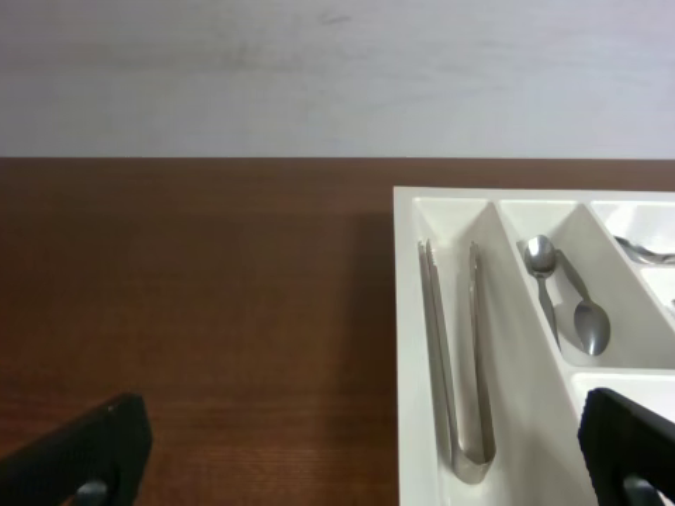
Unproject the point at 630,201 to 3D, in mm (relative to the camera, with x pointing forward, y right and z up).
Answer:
(397, 268, 47)

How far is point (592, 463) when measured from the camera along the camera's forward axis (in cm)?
8.8

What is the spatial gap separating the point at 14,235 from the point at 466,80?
20.49 inches

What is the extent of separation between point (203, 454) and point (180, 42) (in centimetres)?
46.8

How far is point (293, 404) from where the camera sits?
0.963ft

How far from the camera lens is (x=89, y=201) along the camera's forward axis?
1.737 ft

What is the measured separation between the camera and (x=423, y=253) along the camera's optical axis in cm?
42.0

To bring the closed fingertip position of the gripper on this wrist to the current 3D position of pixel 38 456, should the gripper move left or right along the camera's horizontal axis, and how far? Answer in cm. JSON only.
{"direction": "left", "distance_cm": 4.9}

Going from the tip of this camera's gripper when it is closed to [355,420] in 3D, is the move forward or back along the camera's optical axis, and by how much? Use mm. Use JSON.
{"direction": "forward", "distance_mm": 186}

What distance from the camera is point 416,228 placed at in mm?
420

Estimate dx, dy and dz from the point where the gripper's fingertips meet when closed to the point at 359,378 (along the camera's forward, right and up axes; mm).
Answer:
(213, 9, -51)

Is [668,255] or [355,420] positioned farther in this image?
[668,255]

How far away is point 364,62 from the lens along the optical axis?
1.780ft

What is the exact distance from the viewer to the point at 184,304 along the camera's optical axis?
14.93 inches

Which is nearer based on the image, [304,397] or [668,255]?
[304,397]

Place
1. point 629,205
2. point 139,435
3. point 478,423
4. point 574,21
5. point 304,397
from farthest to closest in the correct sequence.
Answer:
1. point 574,21
2. point 629,205
3. point 304,397
4. point 478,423
5. point 139,435

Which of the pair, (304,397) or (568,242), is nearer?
(304,397)

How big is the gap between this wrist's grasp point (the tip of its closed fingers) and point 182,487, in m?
0.20

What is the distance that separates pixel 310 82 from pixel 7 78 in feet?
1.21

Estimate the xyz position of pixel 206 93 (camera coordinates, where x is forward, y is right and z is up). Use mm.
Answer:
(574, -161, 197)

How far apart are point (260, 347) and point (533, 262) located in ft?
0.84

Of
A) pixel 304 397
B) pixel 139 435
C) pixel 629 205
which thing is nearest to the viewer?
pixel 139 435

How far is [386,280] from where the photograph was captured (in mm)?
392

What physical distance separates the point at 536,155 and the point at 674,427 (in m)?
0.58

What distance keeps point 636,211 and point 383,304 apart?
25.2cm

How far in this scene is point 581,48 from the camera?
0.51 m

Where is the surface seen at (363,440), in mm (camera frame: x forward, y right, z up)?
(270, 16, -112)
